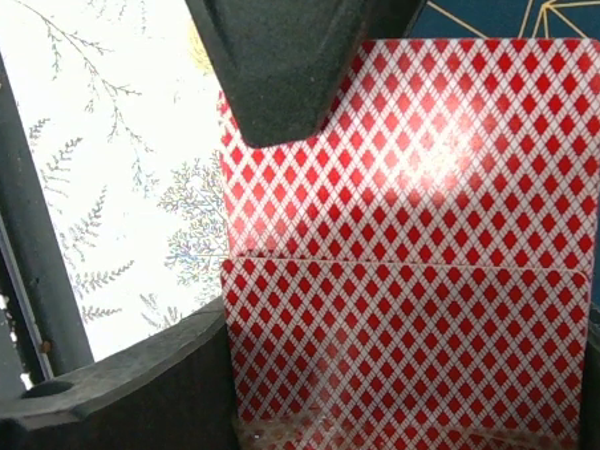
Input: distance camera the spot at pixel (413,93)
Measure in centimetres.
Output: 9.3
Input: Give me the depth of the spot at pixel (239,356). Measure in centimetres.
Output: 11.0
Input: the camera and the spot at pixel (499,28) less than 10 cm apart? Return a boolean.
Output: False
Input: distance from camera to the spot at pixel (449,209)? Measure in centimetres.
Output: 9.4
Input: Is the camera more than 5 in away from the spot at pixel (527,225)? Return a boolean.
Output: False
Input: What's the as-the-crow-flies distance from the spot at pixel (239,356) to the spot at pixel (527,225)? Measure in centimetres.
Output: 5.8
